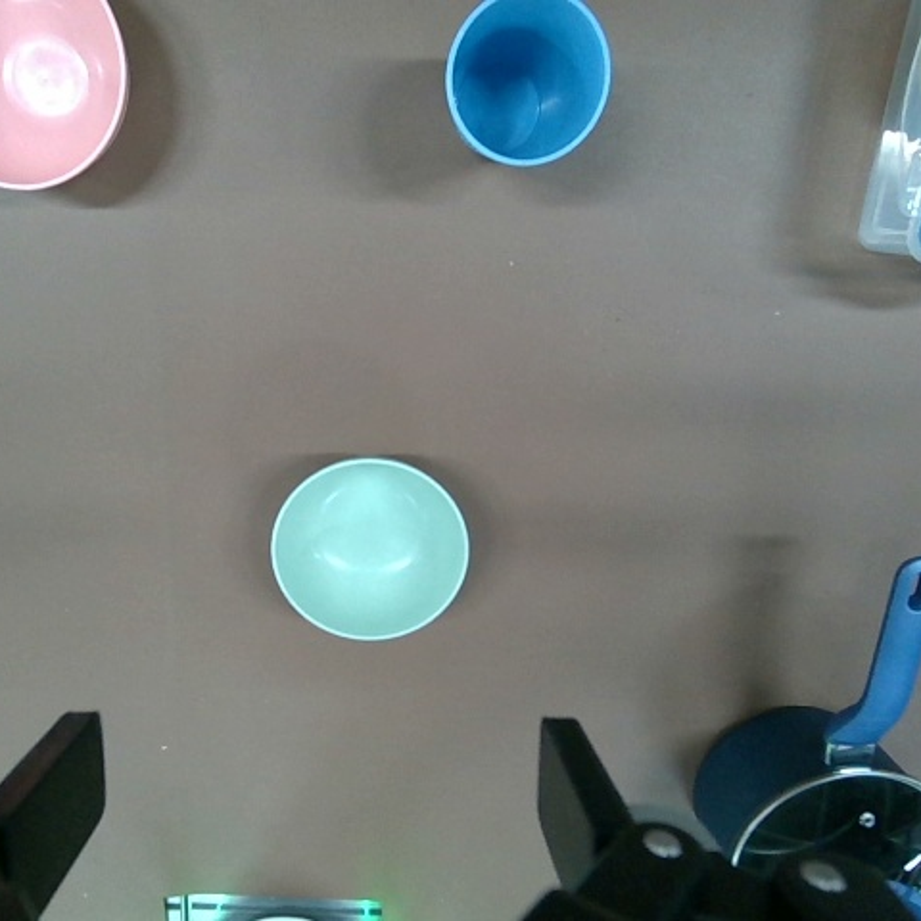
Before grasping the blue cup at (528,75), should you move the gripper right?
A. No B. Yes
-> B. Yes
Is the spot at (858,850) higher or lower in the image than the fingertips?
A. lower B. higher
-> A. lower
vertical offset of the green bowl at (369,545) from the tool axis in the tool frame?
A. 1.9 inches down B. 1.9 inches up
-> A. 1.9 inches down
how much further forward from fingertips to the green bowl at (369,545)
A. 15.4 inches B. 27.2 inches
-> A. 15.4 inches
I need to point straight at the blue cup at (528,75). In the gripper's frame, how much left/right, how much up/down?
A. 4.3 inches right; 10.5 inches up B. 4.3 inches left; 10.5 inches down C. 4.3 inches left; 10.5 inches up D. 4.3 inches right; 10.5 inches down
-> A. 4.3 inches right; 10.5 inches up
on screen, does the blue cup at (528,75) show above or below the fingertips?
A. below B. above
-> B. above
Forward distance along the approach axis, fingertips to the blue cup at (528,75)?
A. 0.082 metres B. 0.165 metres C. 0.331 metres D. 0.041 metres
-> C. 0.331 metres
